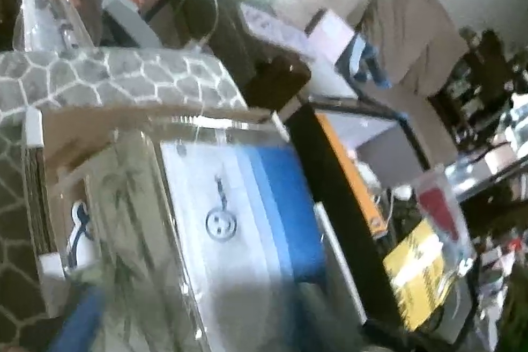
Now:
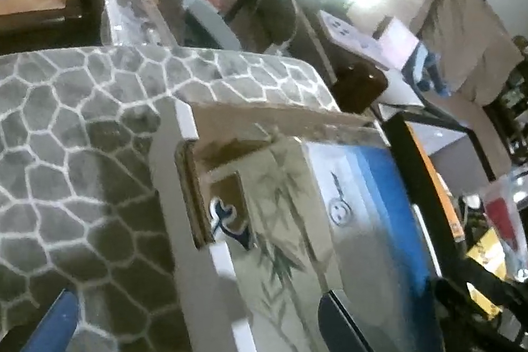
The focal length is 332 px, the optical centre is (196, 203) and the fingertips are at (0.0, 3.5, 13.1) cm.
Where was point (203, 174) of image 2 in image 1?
[62, 180]
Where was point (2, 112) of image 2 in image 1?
out of view
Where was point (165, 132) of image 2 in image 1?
[22, 141]
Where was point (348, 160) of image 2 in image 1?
[238, 162]
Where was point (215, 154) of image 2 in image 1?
[75, 158]
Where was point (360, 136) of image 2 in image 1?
[255, 133]
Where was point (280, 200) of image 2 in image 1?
[120, 203]
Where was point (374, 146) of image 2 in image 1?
[272, 144]
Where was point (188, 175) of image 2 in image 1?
[38, 183]
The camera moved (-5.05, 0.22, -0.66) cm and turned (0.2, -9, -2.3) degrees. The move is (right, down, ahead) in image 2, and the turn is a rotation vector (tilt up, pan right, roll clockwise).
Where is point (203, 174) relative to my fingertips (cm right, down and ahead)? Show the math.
In image 1: (62, 180)
Lens distortion: too large to triangulate
Depth by eye ≈ 22.6 cm
Right of the camera = (x − centre x) × depth / focal length = (203 − 196) × 22.6 / 332 = 0.5 cm
Down from the camera = (y − centre y) × depth / focal length = (174 − 203) × 22.6 / 332 = -2.0 cm
Offset = (right, down, depth) − fingertips = (0.5, -2.0, 22.6) − (0.0, 3.5, 13.1) = (0.5, -5.5, 9.5) cm
Would closing now pinch that exact spot? no
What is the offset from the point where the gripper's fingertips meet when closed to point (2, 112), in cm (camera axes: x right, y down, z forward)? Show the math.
In image 1: out of view, so can't triangulate
Depth by eye ≈ 19.2 cm
Right of the camera ≈ -13.2 cm
Down from the camera ≈ -6.2 cm
Offset = (right, down, depth) − fingertips = (-13.2, -6.2, 19.2) − (0.0, 3.5, 13.1) = (-13.2, -9.7, 6.1) cm
Would closing now pinch that exact spot? no
